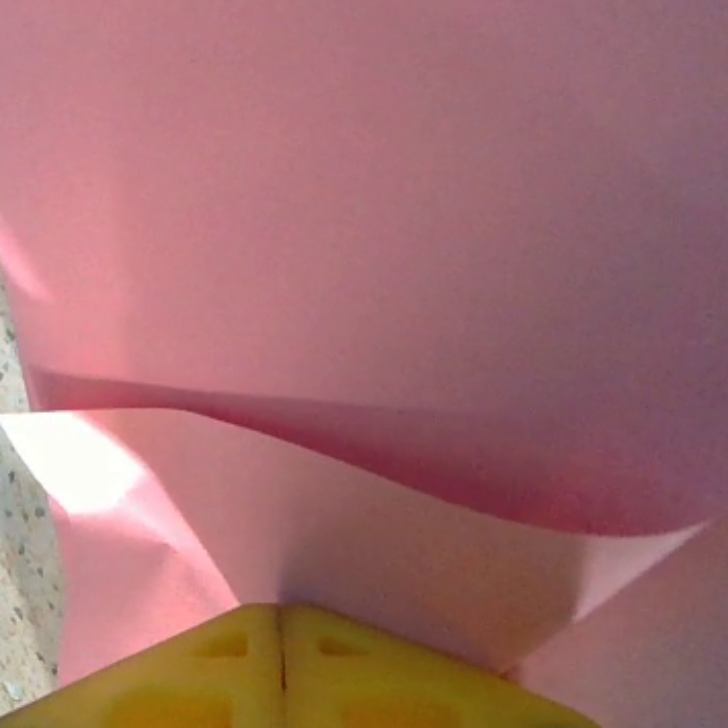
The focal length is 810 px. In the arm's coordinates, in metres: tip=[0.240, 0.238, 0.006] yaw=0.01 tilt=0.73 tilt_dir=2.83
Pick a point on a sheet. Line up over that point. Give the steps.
Sheet: pixel (396, 154)
Going straight down, the gripper lands at: (295, 641)
Offset right in the picture ≈ 0.014 m
Offset up in the picture ≈ 0.056 m
Picture right, in the arm's axes = (cos(yaw), sin(yaw)) = (cos(0.01), sin(0.01)) = (1.000, 0.010)
Picture up, in the arm's axes = (-sin(yaw), cos(yaw)) = (-0.010, 1.000)
Move = offset right × picture right + offset up × picture up = 0.014 × (1.000, 0.010) + 0.056 × (-0.010, 1.000) = (0.013, 0.056) m
New position = tip + move = (0.240, 0.238) + (0.013, 0.056) = (0.253, 0.294) m
Distance to move = √(0.013² + 0.056²) = 0.057 m
Lined up before moving (within 0.02 m)? 0.057 ≥ 0.02, so no
